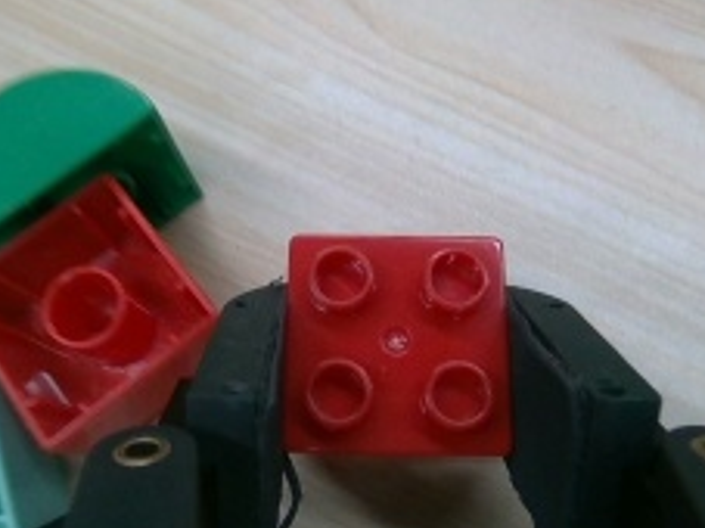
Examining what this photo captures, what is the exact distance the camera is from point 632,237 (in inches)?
5.00

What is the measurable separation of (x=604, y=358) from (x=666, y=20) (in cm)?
9.8

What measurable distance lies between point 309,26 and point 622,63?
0.07 meters

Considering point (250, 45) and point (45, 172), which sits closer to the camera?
point (45, 172)

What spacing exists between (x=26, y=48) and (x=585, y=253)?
124 millimetres

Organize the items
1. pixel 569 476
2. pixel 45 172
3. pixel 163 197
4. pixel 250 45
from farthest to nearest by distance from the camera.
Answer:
pixel 250 45, pixel 163 197, pixel 45 172, pixel 569 476

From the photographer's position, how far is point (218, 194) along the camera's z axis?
0.13m

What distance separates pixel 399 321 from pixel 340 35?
0.08 metres

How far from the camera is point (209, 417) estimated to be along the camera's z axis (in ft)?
0.23

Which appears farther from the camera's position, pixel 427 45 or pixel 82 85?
pixel 427 45

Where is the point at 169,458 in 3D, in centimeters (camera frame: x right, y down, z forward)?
(-1.8, 1.9, 6.4)

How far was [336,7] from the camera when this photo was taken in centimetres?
14.6

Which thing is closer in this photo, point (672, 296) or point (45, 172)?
point (45, 172)

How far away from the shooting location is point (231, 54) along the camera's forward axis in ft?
0.47

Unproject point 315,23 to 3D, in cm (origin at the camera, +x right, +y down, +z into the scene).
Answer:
(-0.8, -5.1, 14.5)

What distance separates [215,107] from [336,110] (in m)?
0.03

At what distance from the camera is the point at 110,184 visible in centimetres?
10.7

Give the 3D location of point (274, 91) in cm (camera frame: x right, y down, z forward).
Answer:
(-1.6, -3.5, 14.0)

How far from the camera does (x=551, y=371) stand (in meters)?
0.08

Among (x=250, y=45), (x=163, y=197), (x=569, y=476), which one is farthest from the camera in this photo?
(x=250, y=45)

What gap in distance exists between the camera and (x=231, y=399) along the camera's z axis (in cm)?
6.8

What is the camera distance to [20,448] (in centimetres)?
10.0

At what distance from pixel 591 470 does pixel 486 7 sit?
0.350ft
